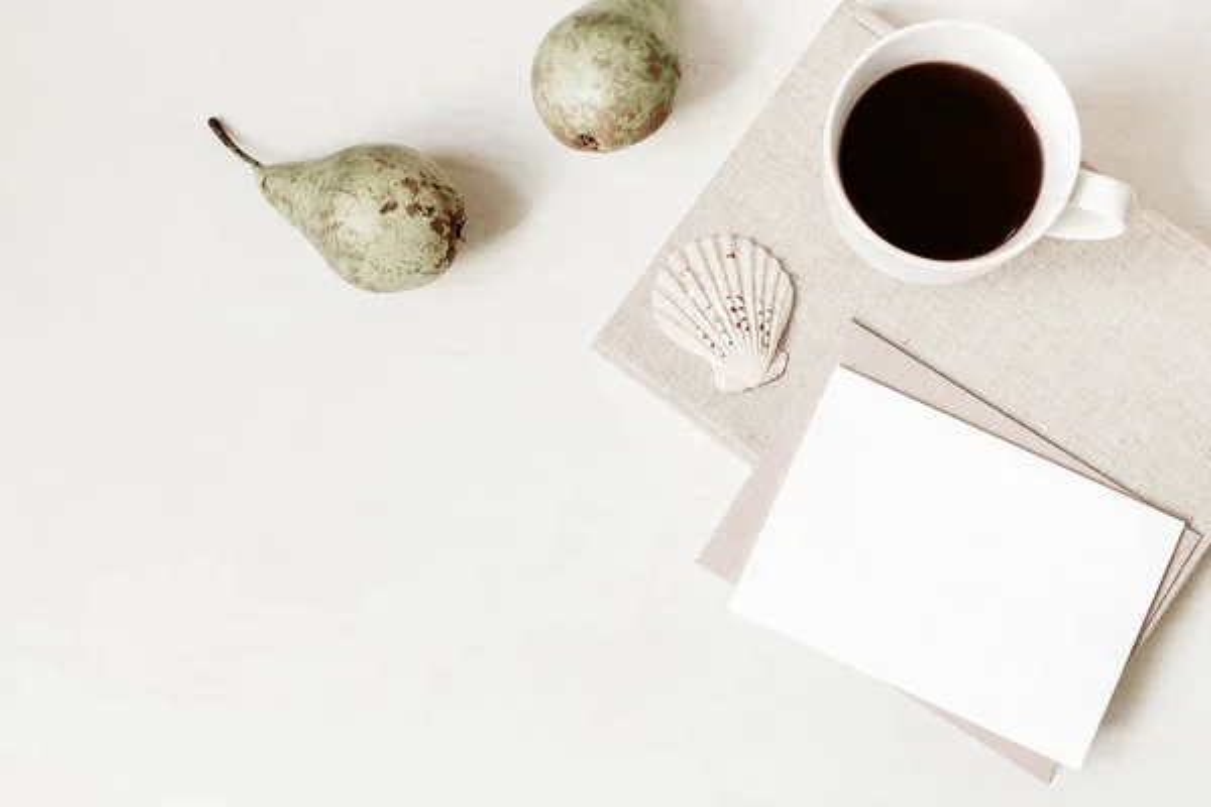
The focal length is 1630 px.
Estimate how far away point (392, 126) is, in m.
0.686
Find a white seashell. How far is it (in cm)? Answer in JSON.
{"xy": [727, 309], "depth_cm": 64.4}
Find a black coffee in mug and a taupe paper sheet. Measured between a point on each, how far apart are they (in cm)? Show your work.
Black coffee in mug: pixel (941, 162), depth: about 59.7 cm
Taupe paper sheet: pixel (945, 400), depth: about 63.9 cm
Difference across the image: about 8.8 cm
Depth difference = 63.9 - 59.7 = 4.2 cm
Distance = sqrt(difference across the image^2 + depth difference^2) = sqrt(8.8^2 + 4.2^2) = 9.8 cm
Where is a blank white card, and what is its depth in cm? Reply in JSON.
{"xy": [955, 567], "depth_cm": 64.1}
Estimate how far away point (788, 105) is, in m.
0.652
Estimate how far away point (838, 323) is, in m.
0.648
